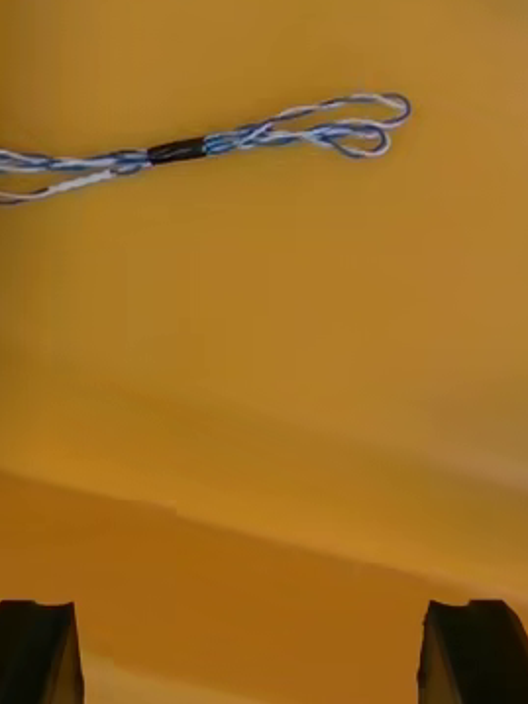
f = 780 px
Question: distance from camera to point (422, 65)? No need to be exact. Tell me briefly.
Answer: Somewhere near 9 inches.

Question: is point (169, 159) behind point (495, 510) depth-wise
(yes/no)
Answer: no

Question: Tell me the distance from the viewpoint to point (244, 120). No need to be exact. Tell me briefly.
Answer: Estimated at 9 inches.

